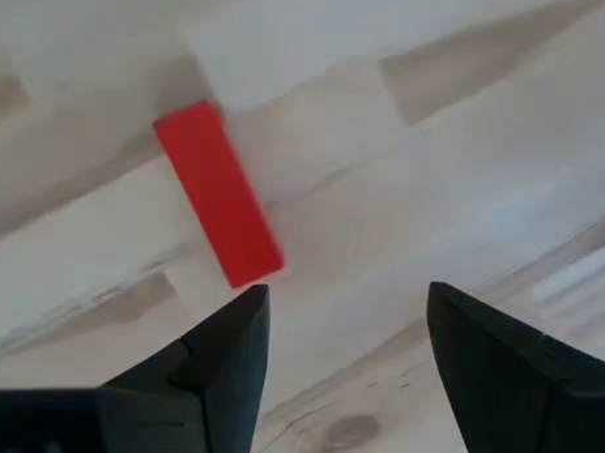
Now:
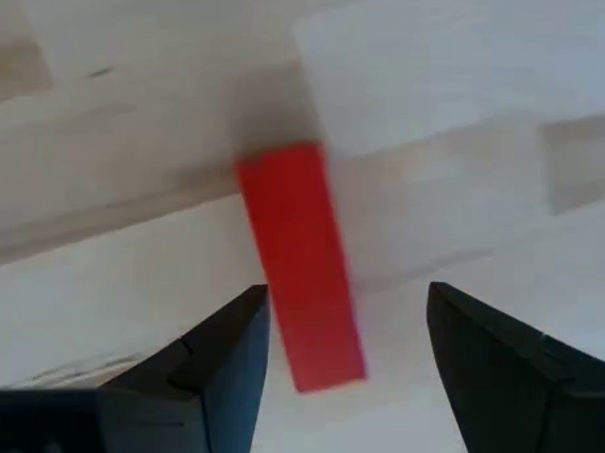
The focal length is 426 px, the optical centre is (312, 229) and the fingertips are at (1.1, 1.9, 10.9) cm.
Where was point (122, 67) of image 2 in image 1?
[75, 78]
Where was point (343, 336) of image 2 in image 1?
[260, 243]
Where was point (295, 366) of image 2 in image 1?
[226, 268]
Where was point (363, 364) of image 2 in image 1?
[280, 260]
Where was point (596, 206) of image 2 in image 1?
[437, 116]
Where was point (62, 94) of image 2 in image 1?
[38, 105]
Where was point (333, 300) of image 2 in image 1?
[249, 220]
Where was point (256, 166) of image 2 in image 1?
[167, 123]
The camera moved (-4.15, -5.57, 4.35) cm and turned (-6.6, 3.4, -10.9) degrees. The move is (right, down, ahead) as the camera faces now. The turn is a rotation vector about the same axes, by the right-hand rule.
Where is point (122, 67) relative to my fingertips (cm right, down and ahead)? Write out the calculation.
Same point in image 1: (75, 78)
Lens distortion: small
With the camera's turn undone = (75, 78) rotated by (6.6, -3.4, 10.9) degrees = (67, -36)
Disparity in y = -36 − 67 = -103 px
Pixels from centre = -36 − 229 = -265 px
Depth = (focal length × move down − pixels from centre × move ahead) ÷ disparity = (426 × (-5.57) − (-265) × 4.35) ÷ (-103) = (-2372.82 − (-1152.75)) ÷ (-103) = -1220.07 ÷ (-103) = 11.8 cm
Right of the camera = (x − centre x) × depth ÷ focal length = (122 − 312) × 11.8 ÷ 426 = -5.3 cm
Down from the camera = (y − centre y) × depth ÷ focal length = (67 − 229) × 11.8 ÷ 426 = -4.5 cm
From the fingertips = (right, down, depth) − fingertips = (-5.3, -4.5, 11.8) − (1.1, 1.9, 10.9) = (-6.4, -6.4, 0.9) cm
If I closed now, would that point be between the fingertips? no
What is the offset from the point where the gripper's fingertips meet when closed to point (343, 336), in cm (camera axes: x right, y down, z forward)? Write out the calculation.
Same point in image 1: (260, 243)
Lens distortion: small
With the camera's turn undone = (260, 243) rotated by (6.6, -3.4, 10.9) degrees = (237, 181)
Disparity in y = 181 − 336 = -155 px
Pixels from centre = 181 − 229 = -48 px
Depth = (focal length × move down − pixels from centre × move ahead) ÷ disparity = (426 × (-5.57) − (-48) × 4.35) ÷ (-155) = (-2372.82 − (-208.8)) ÷ (-155) = -2164.02 ÷ (-155) = 14.0 cm
Right of the camera = (x − centre x) × depth ÷ focal length = (343 − 312) × 14.0 ÷ 426 = 1.0 cm
Down from the camera = (y − centre y) × depth ÷ focal length = (336 − 229) × 14.0 ÷ 426 = 3.5 cm
From the fingertips = (right, down, depth) − fingertips = (1.0, 3.5, 14.0) − (1.1, 1.9, 10.9) = (-0.1, 1.6, 3.1) cm
If I closed now, would that point be between the fingertips? no
